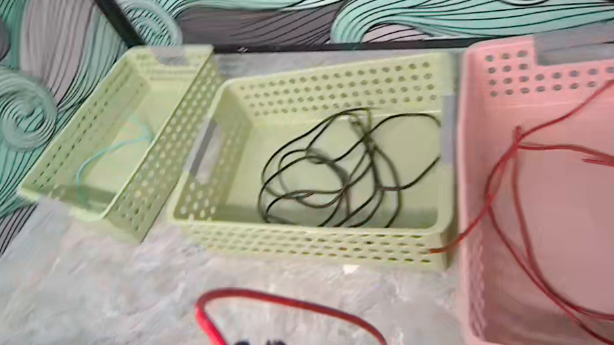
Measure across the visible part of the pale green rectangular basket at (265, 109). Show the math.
Real size ~ 21.8 cm
Opposite edges: (311, 259), (312, 69)
Size in pixels = sqrt((312 - 311)**2 + (259 - 69)**2) = 190 px
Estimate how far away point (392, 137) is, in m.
0.551
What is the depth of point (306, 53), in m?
0.746
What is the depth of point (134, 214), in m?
0.606
